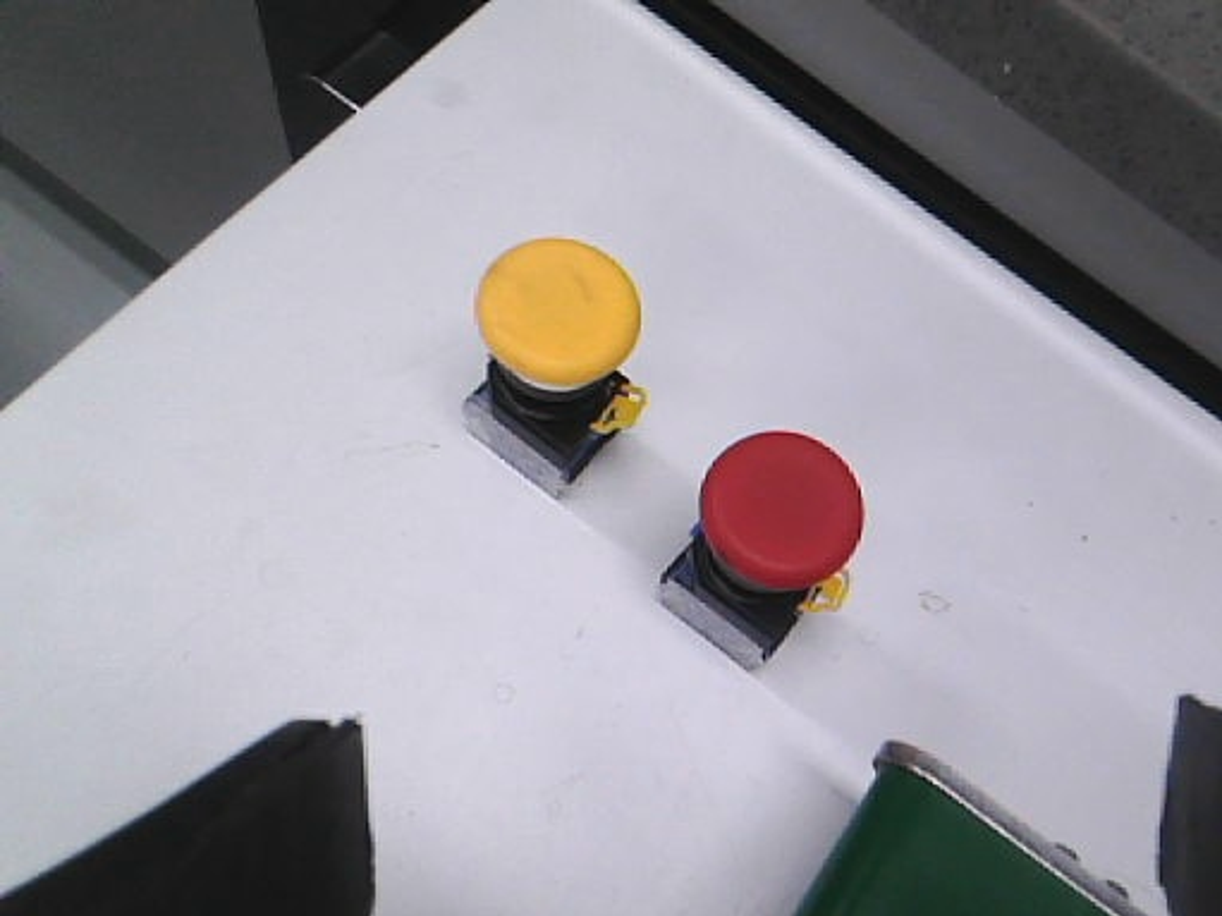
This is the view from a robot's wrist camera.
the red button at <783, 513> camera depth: 269 millimetres
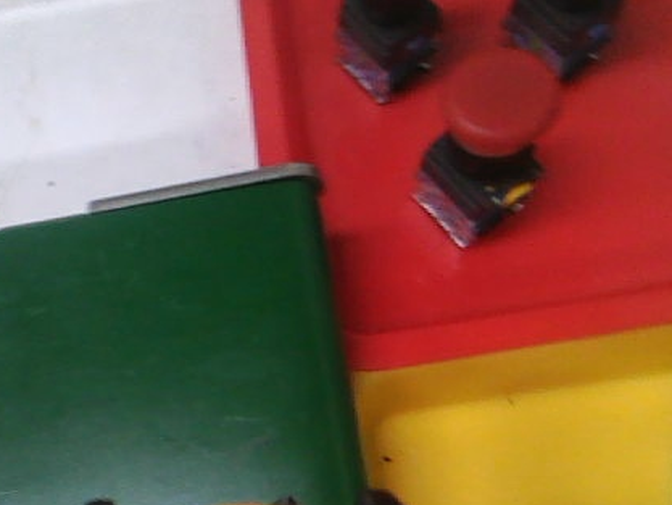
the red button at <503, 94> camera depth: 260 millimetres
